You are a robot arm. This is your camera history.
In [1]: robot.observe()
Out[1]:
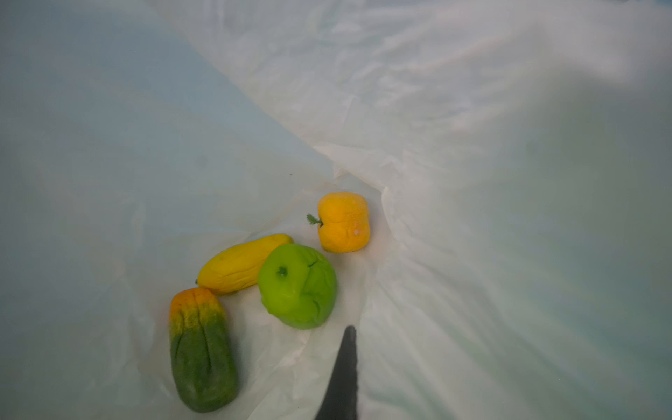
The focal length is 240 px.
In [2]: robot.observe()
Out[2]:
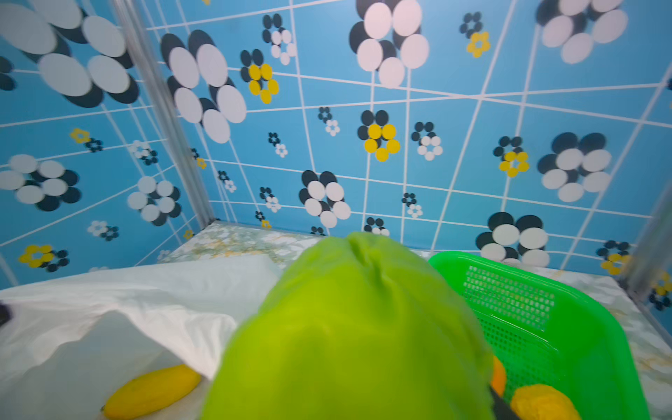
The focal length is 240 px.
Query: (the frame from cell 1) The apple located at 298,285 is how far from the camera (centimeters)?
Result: around 20.3 cm
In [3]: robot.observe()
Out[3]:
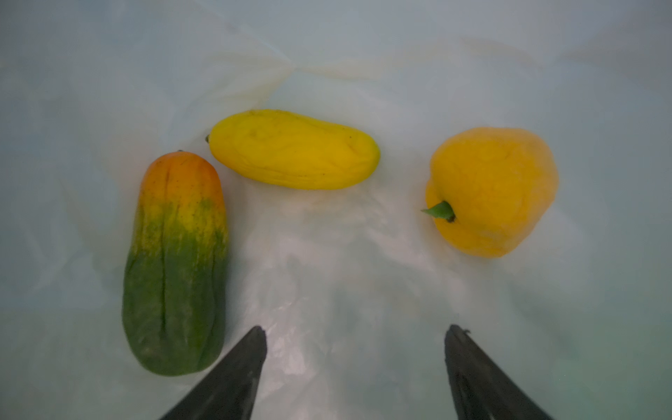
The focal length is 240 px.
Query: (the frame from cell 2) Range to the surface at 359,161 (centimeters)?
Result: around 60.4 cm
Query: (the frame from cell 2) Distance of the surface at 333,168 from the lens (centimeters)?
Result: around 63.4 cm
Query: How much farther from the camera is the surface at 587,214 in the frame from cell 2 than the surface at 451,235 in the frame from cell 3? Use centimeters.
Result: 36.0 cm
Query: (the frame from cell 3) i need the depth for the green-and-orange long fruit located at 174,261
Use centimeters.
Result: around 13.1 cm
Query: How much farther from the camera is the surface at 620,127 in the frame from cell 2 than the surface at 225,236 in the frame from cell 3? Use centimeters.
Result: 26.3 cm
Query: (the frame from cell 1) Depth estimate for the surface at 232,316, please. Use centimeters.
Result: around 26.4 cm
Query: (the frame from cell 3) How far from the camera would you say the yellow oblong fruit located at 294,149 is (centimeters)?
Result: around 14.4 cm
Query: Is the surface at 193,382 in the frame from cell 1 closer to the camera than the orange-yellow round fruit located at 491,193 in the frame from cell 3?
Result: nope
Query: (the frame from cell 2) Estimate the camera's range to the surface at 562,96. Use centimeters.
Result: around 42.6 cm
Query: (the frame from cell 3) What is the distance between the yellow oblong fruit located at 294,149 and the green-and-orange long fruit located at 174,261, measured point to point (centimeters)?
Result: around 9.0 cm
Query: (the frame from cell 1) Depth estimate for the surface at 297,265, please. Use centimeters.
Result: around 21.3 cm
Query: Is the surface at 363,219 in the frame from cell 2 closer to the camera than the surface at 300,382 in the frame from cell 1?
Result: nope
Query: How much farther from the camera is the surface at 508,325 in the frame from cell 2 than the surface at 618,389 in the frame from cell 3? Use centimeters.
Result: 29.3 cm
